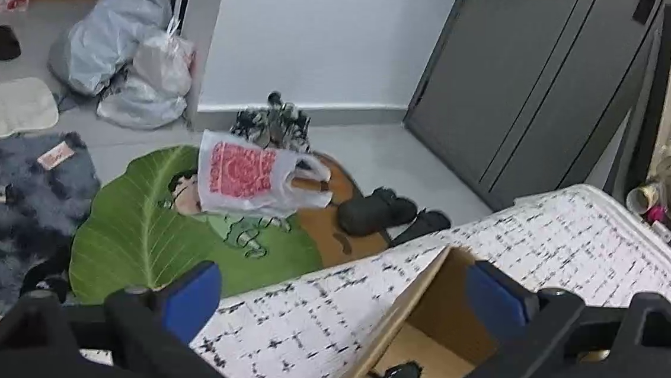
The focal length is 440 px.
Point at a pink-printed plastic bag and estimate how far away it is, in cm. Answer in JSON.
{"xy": [245, 181], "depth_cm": 109.3}
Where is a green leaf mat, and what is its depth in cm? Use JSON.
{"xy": [137, 224], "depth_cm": 91.9}
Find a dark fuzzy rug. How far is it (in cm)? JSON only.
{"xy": [39, 181], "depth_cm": 88.1}
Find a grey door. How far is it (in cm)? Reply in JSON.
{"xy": [559, 51], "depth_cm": 131.1}
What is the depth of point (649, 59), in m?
0.797
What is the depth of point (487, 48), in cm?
153.7
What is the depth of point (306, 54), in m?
1.392
